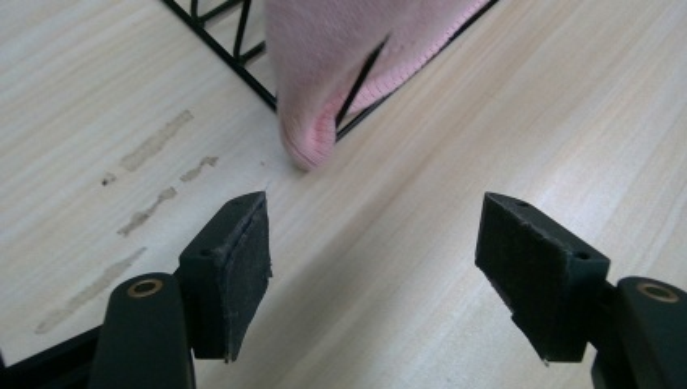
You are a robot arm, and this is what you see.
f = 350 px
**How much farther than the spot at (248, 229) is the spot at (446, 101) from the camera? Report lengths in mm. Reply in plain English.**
How much farther the spot at (446, 101) is than the spot at (248, 229) from the camera: 102 millimeters.

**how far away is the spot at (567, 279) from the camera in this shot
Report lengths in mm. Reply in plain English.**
Looking through the camera, the spot at (567, 279) is about 69 millimeters away.

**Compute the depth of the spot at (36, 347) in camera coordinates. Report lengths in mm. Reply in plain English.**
The spot at (36, 347) has a depth from the camera of 137 millimeters.

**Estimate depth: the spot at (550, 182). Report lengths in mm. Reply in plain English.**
Measured from the camera, the spot at (550, 182) is 178 millimeters away.

